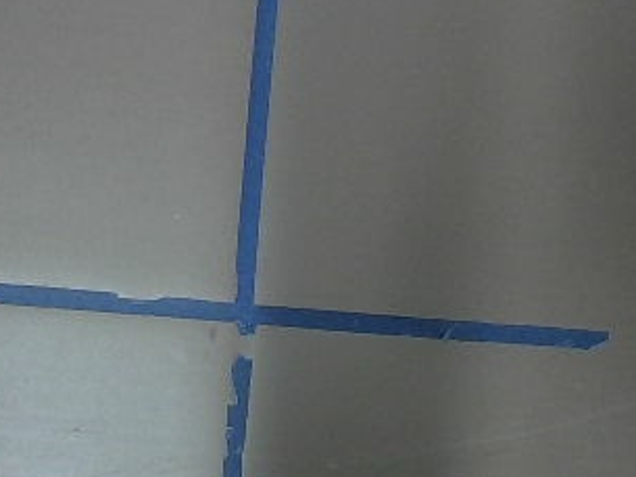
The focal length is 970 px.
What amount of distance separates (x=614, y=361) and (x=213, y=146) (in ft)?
0.76

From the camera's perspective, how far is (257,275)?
0.48m

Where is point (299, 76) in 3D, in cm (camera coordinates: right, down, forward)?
(-0.9, -8.0, 48.4)

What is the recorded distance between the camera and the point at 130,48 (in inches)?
18.81

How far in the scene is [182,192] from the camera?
480 mm

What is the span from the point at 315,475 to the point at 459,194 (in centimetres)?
16.0

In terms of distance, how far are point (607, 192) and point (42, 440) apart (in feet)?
1.02

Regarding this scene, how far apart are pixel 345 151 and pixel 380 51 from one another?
52mm

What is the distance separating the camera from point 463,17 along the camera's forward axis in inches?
19.27

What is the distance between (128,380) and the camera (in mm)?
478

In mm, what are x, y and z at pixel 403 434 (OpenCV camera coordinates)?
(44, 100, 487)

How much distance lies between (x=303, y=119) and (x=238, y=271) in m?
0.08

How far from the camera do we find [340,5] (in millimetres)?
485

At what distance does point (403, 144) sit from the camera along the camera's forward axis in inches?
19.19

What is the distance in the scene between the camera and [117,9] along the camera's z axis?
47.7cm

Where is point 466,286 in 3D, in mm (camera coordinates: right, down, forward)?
(75, 24, 490)

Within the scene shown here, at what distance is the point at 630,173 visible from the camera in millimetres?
496

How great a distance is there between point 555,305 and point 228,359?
0.553 feet
